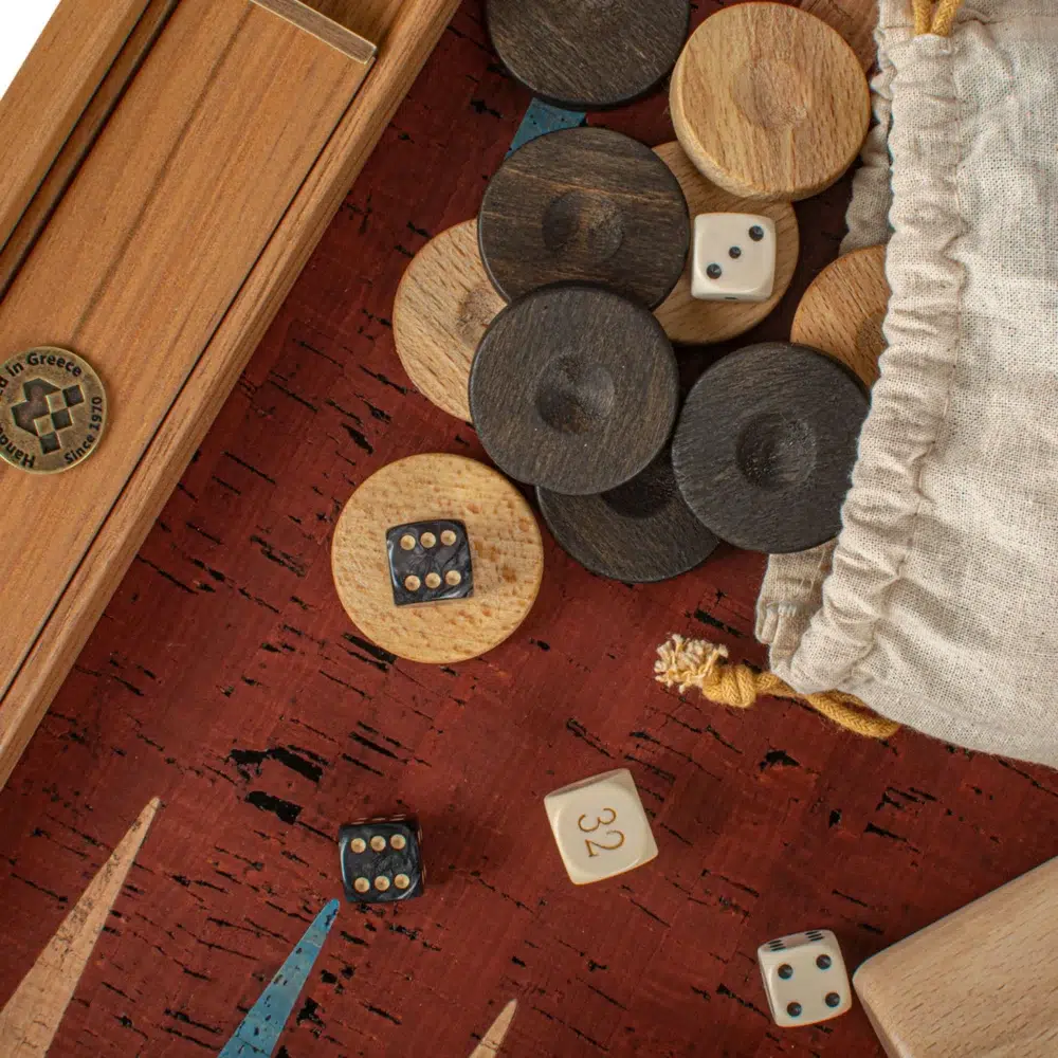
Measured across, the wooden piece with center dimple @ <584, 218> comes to 3.4 centimeters.
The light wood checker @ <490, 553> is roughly 3.4 centimeters across.
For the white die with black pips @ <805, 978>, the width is 1.4 centimeters.
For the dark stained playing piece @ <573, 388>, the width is 3.4 centimeters.
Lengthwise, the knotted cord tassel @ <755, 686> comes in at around 4.2 centimeters.
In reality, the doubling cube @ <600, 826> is 1.6 centimeters wide.
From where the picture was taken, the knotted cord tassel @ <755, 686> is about 24.6 centimeters away.
